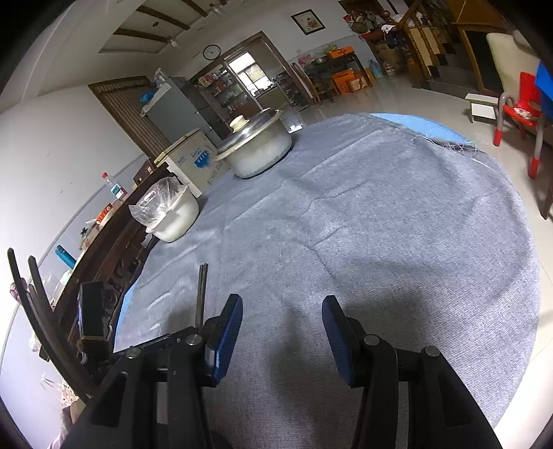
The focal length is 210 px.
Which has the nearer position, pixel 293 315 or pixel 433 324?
pixel 433 324

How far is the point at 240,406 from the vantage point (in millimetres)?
153

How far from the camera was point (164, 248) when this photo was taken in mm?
573

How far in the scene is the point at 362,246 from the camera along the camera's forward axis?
19.9cm

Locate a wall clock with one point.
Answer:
[211,52]

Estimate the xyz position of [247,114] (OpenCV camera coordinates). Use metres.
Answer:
(-0.694, -2.746, 3.872)

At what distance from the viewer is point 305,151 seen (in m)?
0.440

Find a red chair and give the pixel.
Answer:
[522, 114]

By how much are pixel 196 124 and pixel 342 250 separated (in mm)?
2983

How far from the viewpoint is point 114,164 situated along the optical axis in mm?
1598

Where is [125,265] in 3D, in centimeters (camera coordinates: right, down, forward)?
(-50.9, 7.2, 56.1)

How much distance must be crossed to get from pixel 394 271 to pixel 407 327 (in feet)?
0.170

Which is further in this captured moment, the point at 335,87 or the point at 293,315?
the point at 335,87

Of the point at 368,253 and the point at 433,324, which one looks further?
the point at 368,253

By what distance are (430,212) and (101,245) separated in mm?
781

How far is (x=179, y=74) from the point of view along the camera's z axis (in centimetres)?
296.4

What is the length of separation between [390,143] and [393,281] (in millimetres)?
248

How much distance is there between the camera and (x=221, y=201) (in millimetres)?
529

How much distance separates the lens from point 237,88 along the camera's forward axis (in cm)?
355.9
